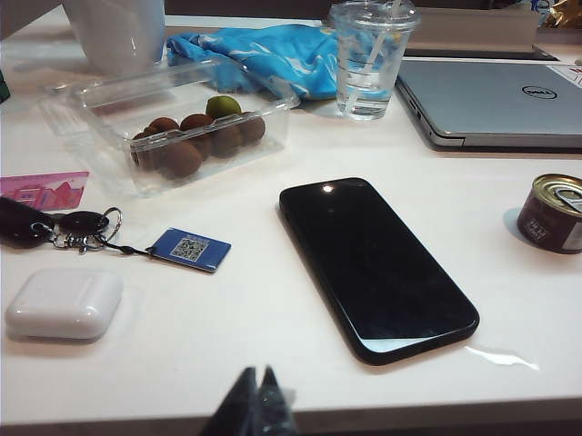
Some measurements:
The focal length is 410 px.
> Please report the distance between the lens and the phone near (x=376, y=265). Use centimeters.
Approximately 27.7 centimeters.
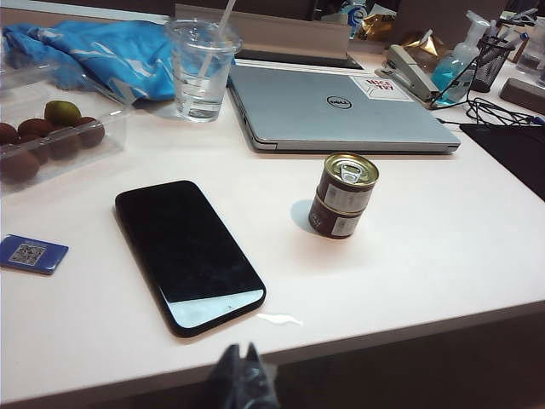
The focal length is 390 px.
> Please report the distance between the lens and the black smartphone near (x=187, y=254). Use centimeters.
Approximately 33.5 centimeters.
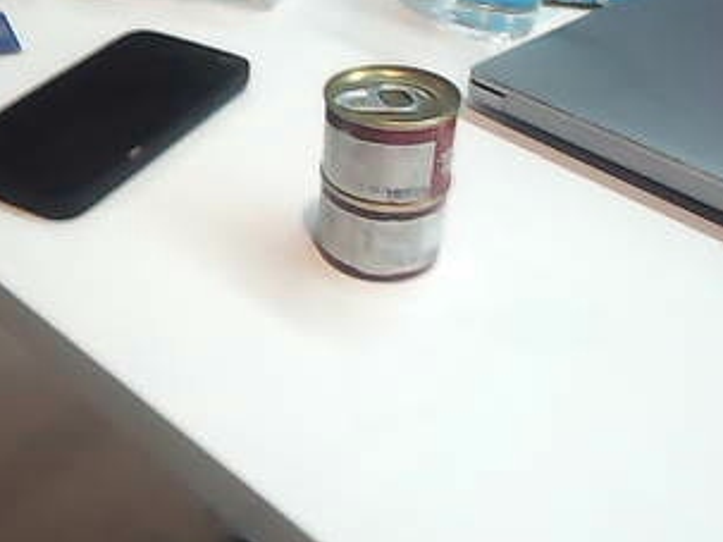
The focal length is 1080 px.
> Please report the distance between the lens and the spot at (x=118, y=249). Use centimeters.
Approximately 44.7 centimeters.
